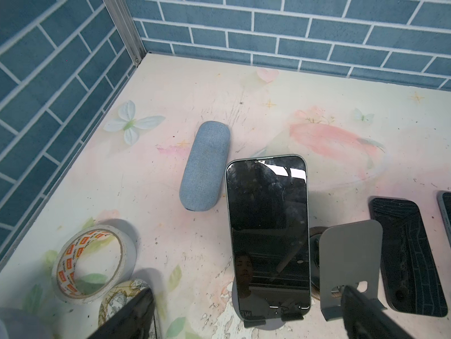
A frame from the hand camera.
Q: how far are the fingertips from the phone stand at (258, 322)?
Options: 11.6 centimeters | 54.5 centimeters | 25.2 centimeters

11.6 centimeters

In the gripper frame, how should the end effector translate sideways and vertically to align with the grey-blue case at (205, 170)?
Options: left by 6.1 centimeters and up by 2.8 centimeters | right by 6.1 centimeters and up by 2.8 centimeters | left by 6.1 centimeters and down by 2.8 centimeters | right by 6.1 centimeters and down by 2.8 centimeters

left by 6.1 centimeters and down by 2.8 centimeters

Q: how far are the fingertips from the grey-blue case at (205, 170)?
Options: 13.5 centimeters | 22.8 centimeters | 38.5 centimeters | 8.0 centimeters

22.8 centimeters

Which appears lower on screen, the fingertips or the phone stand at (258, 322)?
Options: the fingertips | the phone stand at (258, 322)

the phone stand at (258, 322)

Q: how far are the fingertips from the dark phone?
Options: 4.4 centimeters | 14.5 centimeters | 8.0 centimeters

8.0 centimeters

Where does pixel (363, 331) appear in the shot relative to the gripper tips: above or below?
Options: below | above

below

